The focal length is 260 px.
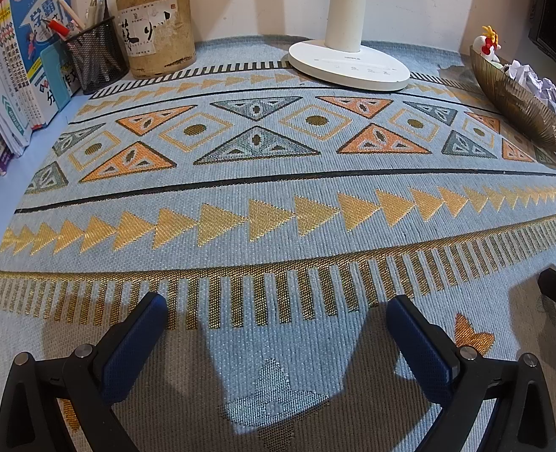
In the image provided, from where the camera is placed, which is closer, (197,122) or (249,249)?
(249,249)

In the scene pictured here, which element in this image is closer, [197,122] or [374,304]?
[374,304]

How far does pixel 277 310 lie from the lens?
0.109 meters

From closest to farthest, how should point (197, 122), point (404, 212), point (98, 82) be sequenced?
point (404, 212) < point (197, 122) < point (98, 82)

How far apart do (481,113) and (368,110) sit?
20.2 cm

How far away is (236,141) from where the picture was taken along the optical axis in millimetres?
179

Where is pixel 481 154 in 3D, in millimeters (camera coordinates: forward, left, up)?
(189, -197, 67)

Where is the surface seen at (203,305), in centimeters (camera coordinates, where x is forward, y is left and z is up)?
(10.9, 3.3, -3.5)

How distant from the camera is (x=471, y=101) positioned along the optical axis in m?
0.268

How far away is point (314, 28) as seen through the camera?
0.310 m

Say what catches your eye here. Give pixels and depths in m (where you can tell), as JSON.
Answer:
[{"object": "black mesh pen cup", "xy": [98, 57]}, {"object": "tan pen holder", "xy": [157, 33], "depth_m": 0.219}, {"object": "patterned blue mat", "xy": [278, 192], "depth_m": 0.150}]

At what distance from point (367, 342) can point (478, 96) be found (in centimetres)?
42.2

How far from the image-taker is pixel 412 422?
7.7cm

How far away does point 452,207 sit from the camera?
14.8 cm

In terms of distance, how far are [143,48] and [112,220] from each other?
236 millimetres

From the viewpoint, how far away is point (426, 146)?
0.186 meters

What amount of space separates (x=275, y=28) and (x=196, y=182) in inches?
12.23

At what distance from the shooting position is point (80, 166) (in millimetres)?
168
